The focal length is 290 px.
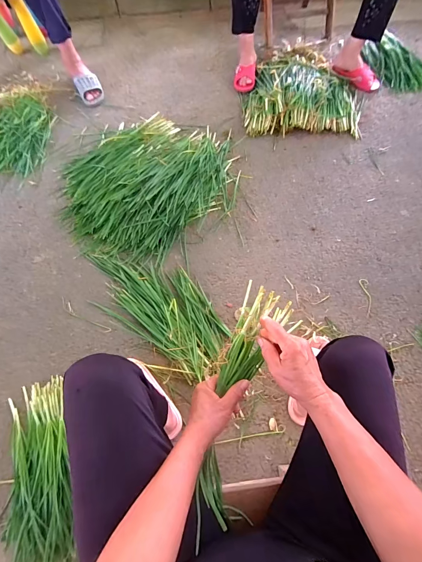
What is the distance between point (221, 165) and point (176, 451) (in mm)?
979

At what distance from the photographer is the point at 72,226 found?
1.012 meters

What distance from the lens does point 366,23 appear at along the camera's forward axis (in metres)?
1.206

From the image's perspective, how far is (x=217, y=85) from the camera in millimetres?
1337

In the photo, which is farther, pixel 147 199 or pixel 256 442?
pixel 147 199

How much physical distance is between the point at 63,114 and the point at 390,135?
1400 mm

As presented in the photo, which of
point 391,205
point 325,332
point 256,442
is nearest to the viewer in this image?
point 256,442

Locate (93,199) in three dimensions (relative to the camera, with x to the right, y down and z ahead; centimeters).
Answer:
(-41.7, -28.7, 102.1)

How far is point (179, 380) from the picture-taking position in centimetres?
80.3

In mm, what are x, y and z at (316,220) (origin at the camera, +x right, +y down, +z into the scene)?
(375, -218, 1029)

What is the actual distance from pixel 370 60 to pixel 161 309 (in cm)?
154.8

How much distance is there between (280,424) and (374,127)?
1.248 m

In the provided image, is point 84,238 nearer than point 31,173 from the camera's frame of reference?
Yes

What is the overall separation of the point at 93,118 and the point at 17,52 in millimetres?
694

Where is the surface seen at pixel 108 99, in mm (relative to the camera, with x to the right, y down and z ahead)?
(-464, -824, 1312)

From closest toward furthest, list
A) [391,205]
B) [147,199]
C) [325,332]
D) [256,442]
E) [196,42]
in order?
[256,442] → [325,332] → [147,199] → [391,205] → [196,42]

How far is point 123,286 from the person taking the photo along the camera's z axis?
35.91 inches

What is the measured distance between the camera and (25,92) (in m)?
1.231

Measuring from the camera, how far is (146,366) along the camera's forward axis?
81.5cm

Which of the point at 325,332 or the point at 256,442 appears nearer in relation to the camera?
the point at 256,442

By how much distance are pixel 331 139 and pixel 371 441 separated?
1.193 m

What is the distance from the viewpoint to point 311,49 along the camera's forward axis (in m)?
1.410

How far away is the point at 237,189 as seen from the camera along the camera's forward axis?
3.553ft
